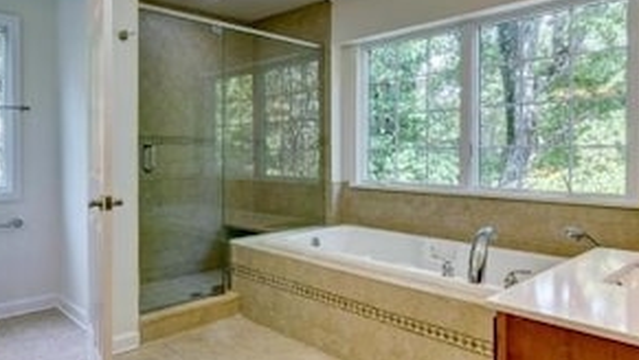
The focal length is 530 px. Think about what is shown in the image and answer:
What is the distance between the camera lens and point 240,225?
12.5 ft

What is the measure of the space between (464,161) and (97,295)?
222 cm

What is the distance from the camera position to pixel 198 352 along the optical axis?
9.03 feet

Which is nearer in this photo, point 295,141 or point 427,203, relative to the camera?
point 427,203

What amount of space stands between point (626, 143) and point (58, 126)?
3.27 meters

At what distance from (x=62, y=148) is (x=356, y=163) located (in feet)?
6.70

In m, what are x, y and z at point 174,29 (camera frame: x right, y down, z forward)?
(-0.96, -0.99, 3.31)

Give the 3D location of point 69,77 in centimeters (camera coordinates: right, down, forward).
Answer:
(-162, -66, 317)

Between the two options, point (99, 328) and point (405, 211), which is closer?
point (99, 328)

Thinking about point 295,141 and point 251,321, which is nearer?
point 251,321

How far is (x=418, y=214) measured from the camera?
11.4 feet

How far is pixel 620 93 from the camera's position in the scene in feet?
9.04

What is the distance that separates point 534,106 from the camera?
9.97ft

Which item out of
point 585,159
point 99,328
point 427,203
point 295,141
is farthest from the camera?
point 295,141

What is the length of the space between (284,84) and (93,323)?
2.39 m

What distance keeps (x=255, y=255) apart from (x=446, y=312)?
4.19ft

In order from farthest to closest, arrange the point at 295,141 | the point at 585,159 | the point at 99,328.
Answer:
the point at 295,141 → the point at 585,159 → the point at 99,328

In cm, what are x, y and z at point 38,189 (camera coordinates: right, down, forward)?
(-187, 7, 328)

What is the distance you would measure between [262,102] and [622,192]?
2337 millimetres

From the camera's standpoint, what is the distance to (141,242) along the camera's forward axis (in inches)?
125

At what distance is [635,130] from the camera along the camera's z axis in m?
2.68

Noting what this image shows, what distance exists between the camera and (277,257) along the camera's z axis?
312 centimetres

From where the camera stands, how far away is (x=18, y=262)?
126 inches
